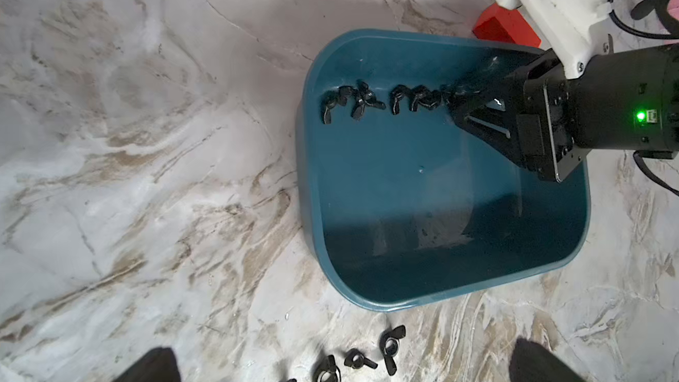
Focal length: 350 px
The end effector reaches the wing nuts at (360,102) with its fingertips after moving 0.01 metres right, 0.01 metres up and 0.20 metres forward.
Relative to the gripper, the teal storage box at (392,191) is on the right.
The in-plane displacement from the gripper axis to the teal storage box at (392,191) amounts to 0.04 metres right and 0.06 metres down.
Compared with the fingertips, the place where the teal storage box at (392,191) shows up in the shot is higher.
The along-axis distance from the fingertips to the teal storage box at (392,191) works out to 0.18 metres.
